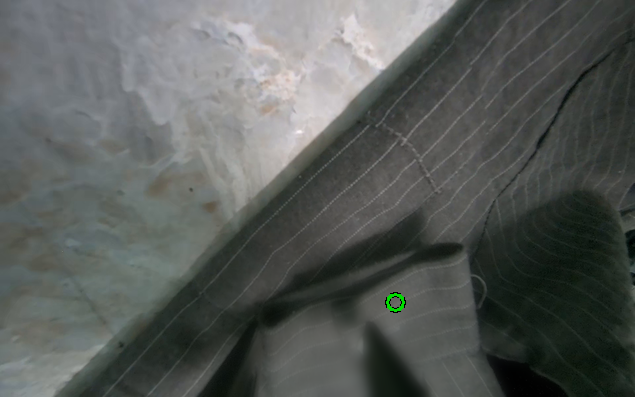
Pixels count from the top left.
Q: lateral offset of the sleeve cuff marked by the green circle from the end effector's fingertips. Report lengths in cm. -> To be in line with the sleeve cuff marked by the green circle, the fingertips should slide 3.9 centimeters right.
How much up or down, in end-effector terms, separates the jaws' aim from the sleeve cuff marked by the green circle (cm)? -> In the eye-in-hand camera, the up/down gap between the gripper's aim and the sleeve cuff marked by the green circle is 0.4 centimeters up.
